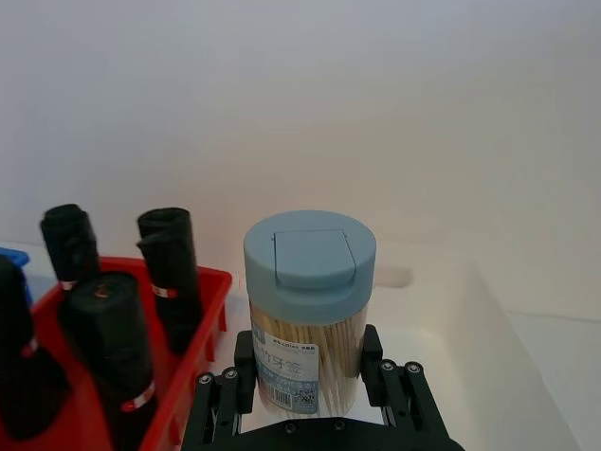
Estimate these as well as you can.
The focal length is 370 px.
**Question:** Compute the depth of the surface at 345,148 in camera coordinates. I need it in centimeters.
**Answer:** 43.7 centimeters

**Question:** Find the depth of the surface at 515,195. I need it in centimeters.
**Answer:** 43.5 centimeters

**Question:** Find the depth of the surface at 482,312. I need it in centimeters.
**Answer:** 35.7 centimeters

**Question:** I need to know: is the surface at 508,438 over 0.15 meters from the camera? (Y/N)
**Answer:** Y

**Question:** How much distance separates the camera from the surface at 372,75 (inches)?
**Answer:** 15.6 inches

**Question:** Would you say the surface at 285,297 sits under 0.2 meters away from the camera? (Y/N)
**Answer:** Y

